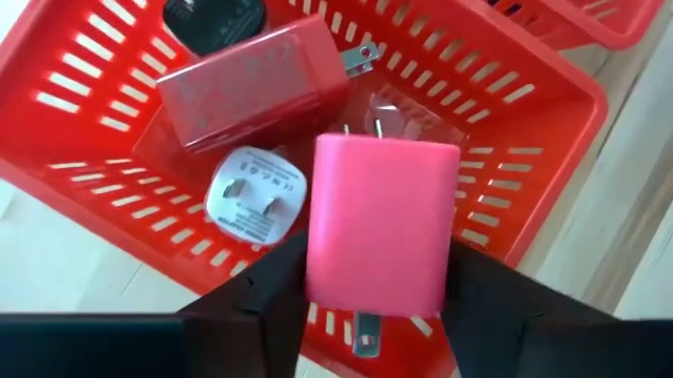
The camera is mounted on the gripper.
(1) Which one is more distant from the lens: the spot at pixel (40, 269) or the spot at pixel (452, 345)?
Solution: The spot at pixel (40, 269)
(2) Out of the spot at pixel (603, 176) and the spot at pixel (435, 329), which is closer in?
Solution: The spot at pixel (435, 329)
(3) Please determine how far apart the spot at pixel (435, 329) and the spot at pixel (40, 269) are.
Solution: Approx. 0.164 m
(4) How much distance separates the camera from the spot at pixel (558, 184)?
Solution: Approx. 0.101 m
